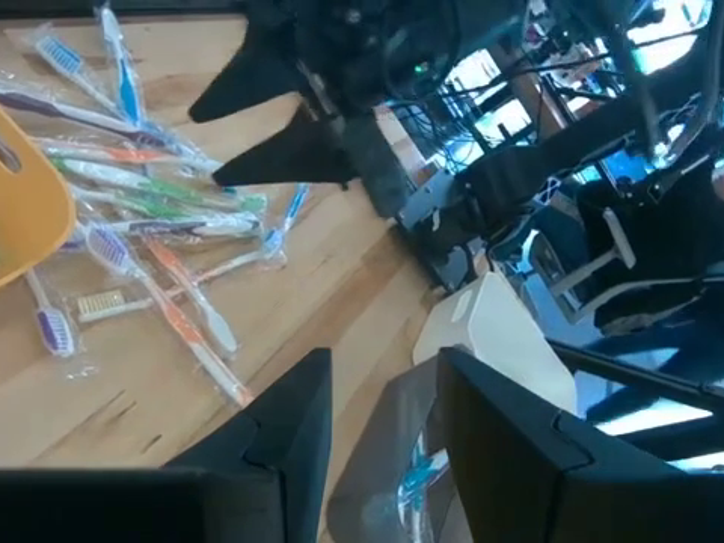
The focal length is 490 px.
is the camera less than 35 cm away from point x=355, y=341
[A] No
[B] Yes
A
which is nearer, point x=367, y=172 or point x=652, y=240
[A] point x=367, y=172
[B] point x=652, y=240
A
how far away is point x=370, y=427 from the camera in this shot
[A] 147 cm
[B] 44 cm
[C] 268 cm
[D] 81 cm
B
